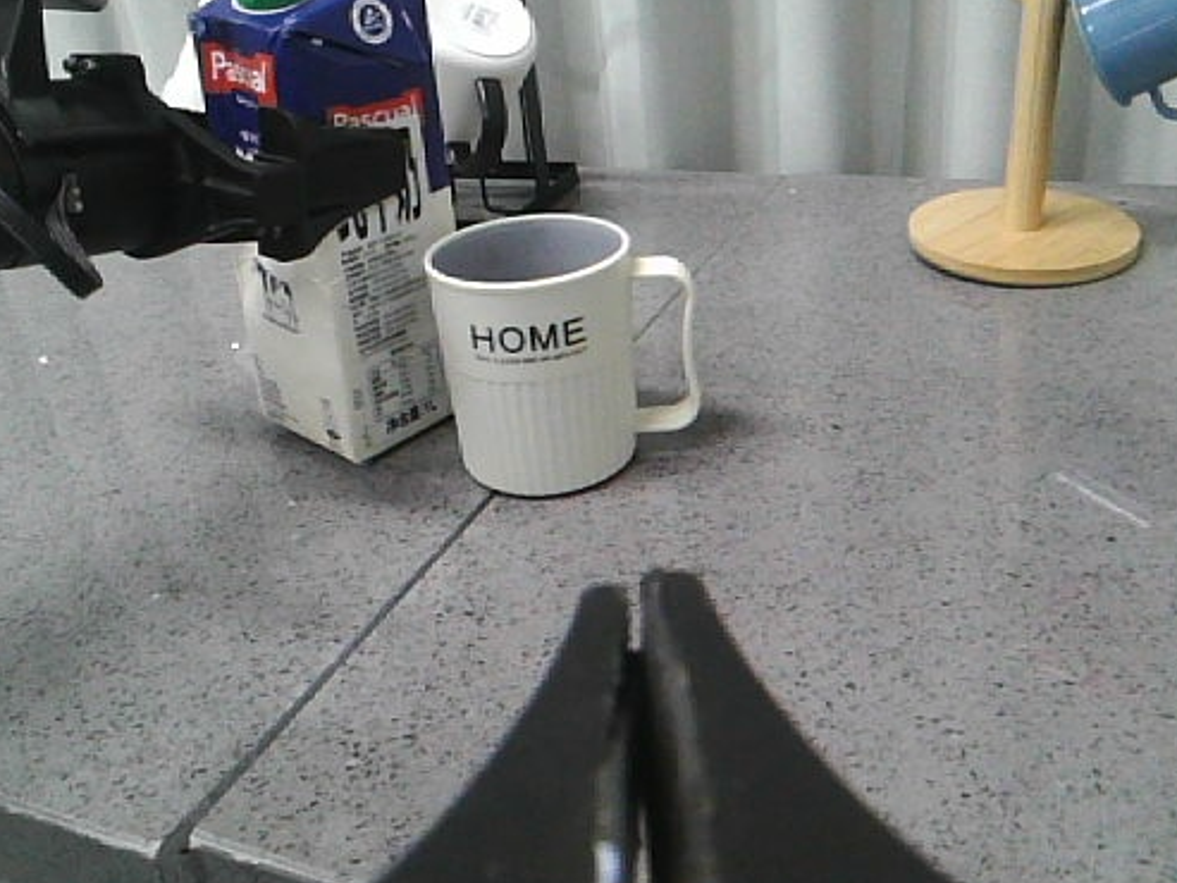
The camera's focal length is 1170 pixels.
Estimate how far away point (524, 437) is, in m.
0.467
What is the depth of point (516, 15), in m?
0.727
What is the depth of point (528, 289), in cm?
43.6
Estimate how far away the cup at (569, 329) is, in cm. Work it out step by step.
Actual span ≈ 11.6 cm
Edges: (547, 216), (599, 483)
Span in pixels = sqrt((599 - 547)^2 + (483 - 216)^2) = 272 px
Distance = focal length * actual span / span in pixels = 1170 * 11.6 / 272 = 49.9 cm
